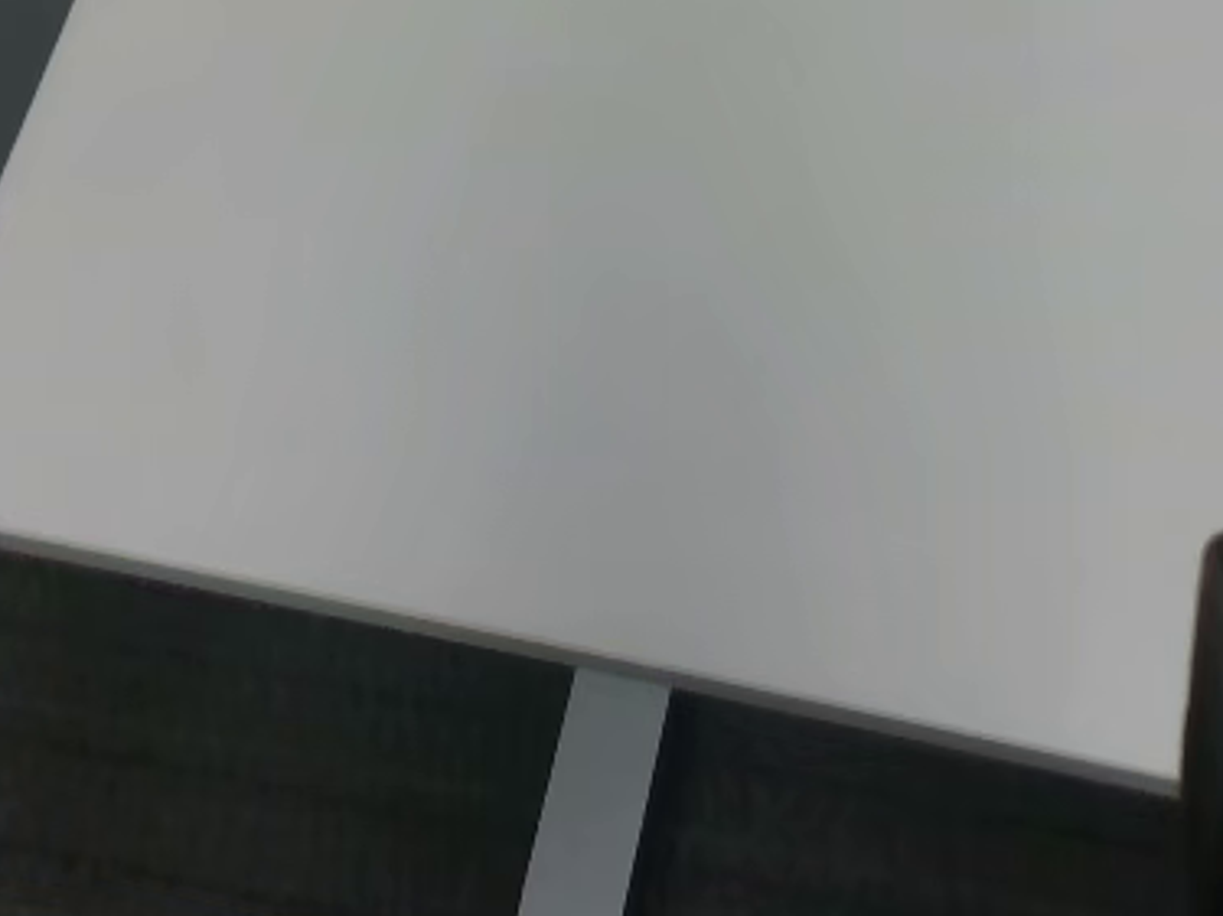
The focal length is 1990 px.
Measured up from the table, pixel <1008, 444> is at 0.0 cm.
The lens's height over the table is 47.6 cm.
